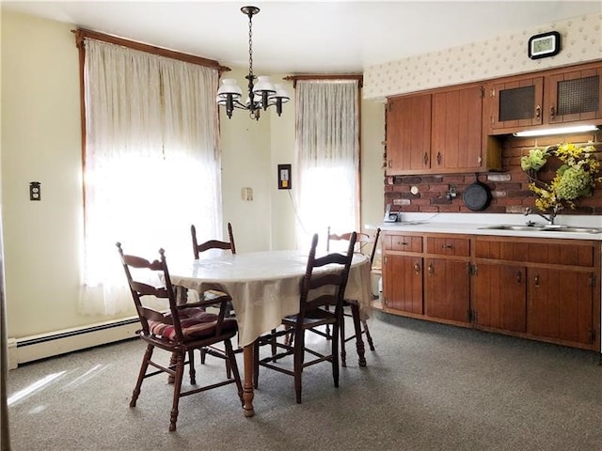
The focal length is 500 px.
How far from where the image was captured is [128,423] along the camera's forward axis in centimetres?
264

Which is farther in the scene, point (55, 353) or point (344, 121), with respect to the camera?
point (344, 121)

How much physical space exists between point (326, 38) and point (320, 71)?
3.48 ft

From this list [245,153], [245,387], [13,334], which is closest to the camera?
[245,387]

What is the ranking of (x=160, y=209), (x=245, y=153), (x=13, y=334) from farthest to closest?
(x=245, y=153) → (x=160, y=209) → (x=13, y=334)

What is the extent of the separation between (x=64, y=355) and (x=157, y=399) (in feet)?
4.05

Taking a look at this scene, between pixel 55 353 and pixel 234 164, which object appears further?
pixel 234 164

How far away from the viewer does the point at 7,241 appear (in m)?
3.51

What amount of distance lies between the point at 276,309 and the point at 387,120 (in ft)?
9.26

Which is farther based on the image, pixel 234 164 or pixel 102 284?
pixel 234 164

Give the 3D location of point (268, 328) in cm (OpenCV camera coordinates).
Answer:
(-18, 56, 272)

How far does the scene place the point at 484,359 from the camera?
3590mm

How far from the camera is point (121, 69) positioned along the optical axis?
4020mm

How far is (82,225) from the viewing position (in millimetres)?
3869

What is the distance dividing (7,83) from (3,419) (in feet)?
9.93

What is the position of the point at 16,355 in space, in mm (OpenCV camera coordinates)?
(-1985, 909, 3496)

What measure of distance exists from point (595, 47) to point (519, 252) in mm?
1553

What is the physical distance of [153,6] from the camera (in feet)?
11.1

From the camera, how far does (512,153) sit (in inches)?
173

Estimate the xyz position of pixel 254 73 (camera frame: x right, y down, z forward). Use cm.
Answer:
(-48, -155, 512)

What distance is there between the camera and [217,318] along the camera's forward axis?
2838 mm

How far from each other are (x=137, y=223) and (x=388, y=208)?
241 cm

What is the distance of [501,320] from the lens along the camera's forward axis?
3898mm
